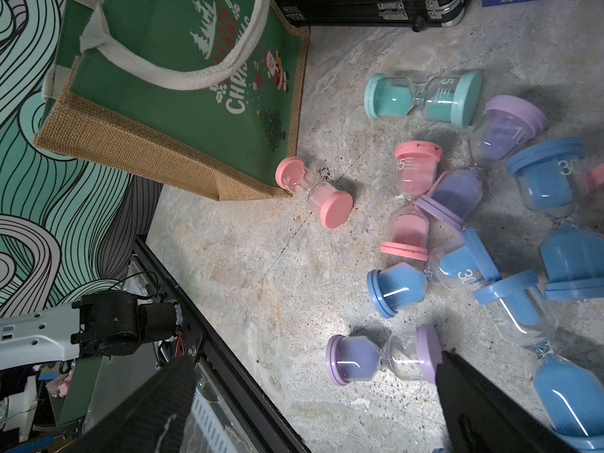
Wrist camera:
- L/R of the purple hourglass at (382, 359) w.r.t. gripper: right
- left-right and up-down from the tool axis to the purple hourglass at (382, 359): 2.7 in right and 5.0 in down
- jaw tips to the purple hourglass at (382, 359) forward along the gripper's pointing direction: 3.9 in
